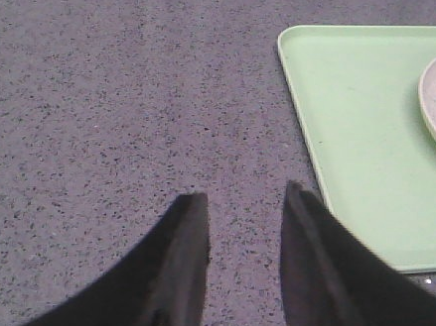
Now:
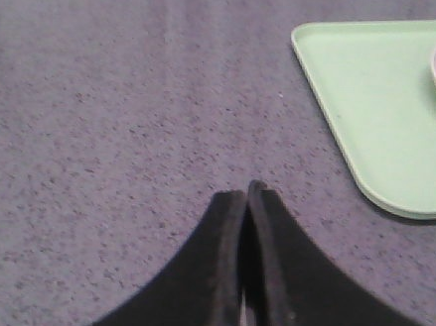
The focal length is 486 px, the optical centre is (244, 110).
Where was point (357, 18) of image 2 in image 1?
[346, 15]
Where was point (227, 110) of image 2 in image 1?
[205, 129]
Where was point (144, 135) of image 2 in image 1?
[116, 159]
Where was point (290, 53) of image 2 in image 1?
[275, 57]
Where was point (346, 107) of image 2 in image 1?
[327, 130]
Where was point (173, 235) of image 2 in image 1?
hidden
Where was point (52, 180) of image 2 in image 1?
[16, 215]
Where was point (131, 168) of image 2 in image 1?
[100, 202]
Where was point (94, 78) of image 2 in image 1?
[65, 84]
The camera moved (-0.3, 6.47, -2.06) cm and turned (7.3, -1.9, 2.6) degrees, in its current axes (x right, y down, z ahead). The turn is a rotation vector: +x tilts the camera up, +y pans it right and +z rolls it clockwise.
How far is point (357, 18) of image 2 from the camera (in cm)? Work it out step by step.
Match in image 1: (346, 15)
Lens distortion: small
Corrected for the turn = (346, 15) rotated by (-7.3, 1.9, -2.6) degrees = (358, 73)
Disparity in y = 73 - 18 = 55 px
Pixels from centre = 73 - 110 = -37 px
Depth = (focal length * move down - pixels from centre * move ahead) / disparity = (486 * 6.47 - (-37) * (-2.06)) / 55 = (3144.42 - 76.22) / 55 = 3068.2 / 55 = 55.8 cm
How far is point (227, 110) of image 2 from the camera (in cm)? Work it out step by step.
Match in image 1: (205, 129)
Lens distortion: small
Corrected for the turn = (205, 129) rotated by (-7.3, 1.9, -2.6) degrees = (223, 193)
Disparity in y = 193 - 110 = 83 px
Pixels from centre = 193 - 110 = 83 px
Depth = (focal length * move down - pixels from centre * move ahead) / disparity = (486 * 6.47 - 83 * (-2.06)) / 83 = (3144.42 - (-170.98)) / 83 = 3315.4 / 83 = 39.9 cm
